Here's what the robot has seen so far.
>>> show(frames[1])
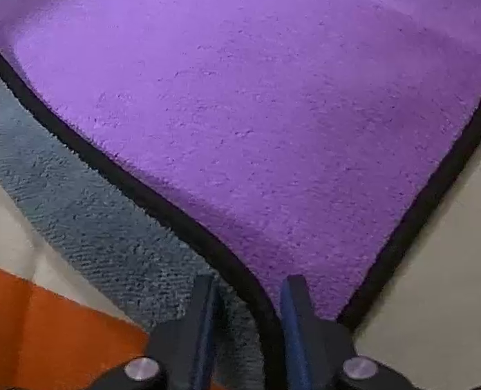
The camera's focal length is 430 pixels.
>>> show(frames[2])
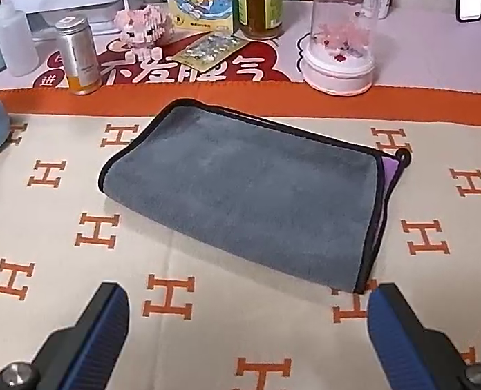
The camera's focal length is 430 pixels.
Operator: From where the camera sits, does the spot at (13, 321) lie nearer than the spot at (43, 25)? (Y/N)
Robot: Y
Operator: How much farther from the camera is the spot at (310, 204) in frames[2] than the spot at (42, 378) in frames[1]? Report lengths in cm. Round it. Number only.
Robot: 29
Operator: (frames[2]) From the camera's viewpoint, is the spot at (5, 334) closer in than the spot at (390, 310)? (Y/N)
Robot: N
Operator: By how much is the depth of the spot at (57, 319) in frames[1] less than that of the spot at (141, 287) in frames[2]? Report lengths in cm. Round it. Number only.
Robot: 24
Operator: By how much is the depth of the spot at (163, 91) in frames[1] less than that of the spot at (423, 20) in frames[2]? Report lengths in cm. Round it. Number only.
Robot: 57
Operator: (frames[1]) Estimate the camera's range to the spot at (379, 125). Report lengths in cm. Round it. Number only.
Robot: 15
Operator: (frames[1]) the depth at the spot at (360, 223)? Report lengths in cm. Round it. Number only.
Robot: 14
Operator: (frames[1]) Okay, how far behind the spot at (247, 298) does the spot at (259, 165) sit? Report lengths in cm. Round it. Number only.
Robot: 3
